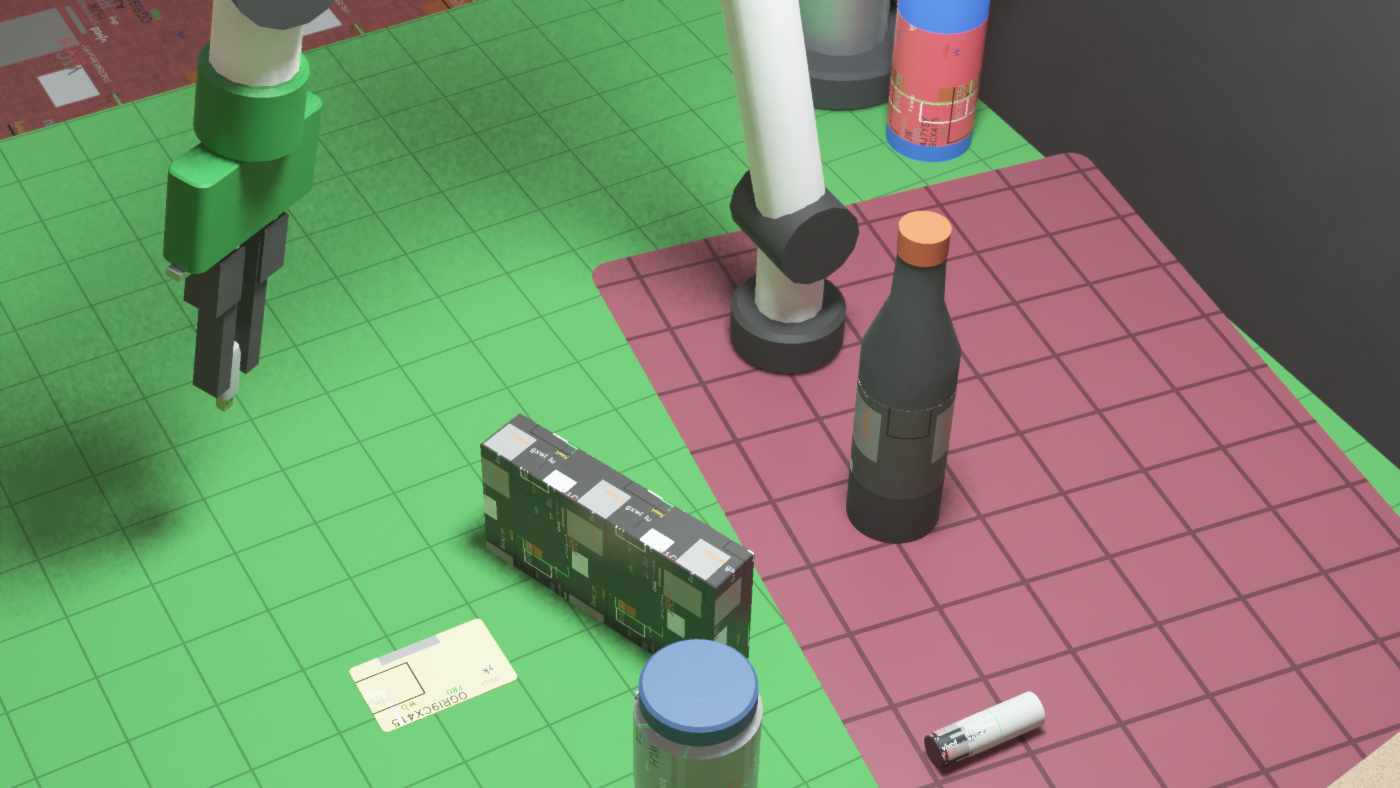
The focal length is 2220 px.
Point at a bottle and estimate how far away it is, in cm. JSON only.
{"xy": [906, 393], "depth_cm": 131.1}
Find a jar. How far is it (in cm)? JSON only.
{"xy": [697, 718], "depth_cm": 111.0}
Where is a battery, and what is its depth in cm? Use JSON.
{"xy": [984, 730], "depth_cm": 126.7}
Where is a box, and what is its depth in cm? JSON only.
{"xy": [611, 543], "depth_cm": 129.0}
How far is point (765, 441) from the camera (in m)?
1.47
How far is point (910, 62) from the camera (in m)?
1.64
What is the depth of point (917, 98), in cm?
165.7
